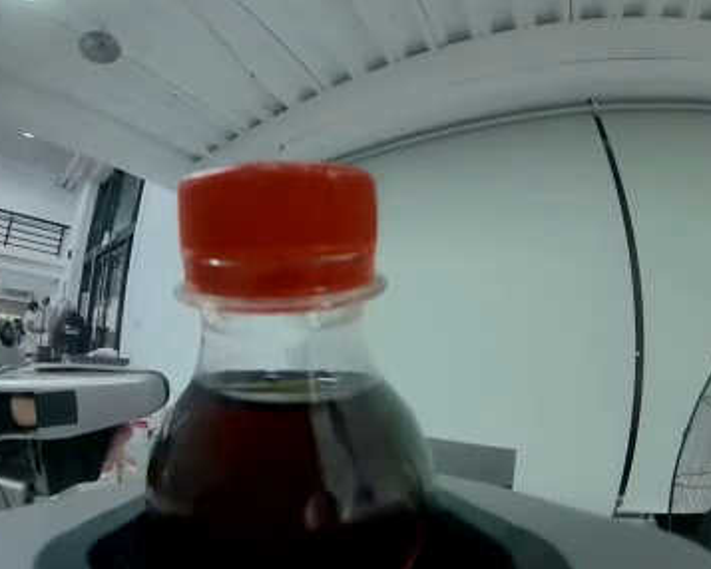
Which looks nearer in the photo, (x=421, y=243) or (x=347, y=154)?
(x=421, y=243)

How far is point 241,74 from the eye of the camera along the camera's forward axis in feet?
5.135

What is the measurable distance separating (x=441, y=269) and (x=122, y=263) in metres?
4.316

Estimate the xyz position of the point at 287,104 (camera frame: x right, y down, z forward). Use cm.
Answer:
(-39.8, -119.4, 184.5)

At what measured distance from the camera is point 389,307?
1618 mm

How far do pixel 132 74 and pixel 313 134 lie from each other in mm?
1183

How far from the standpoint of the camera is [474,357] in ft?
4.522

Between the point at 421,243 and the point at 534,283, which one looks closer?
the point at 534,283

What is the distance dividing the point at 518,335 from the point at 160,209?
126.01 inches

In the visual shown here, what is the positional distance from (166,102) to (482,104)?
6.211 feet

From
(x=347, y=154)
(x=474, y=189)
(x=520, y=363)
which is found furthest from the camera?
(x=347, y=154)

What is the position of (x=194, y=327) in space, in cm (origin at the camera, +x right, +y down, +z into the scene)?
(-122.2, 30.9, 206.9)

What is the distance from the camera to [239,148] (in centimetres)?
205.6

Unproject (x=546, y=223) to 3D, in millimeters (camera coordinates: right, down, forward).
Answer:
(882, -292, 1343)

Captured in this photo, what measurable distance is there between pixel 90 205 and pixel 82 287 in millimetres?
1856

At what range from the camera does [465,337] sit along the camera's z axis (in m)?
1.417

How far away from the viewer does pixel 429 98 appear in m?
1.500

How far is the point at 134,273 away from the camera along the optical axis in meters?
2.730

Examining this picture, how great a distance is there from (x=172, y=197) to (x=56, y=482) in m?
3.120

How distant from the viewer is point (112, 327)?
3.486 metres

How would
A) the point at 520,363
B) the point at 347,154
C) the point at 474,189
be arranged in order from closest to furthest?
1. the point at 520,363
2. the point at 474,189
3. the point at 347,154

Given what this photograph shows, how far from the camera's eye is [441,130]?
163.5cm
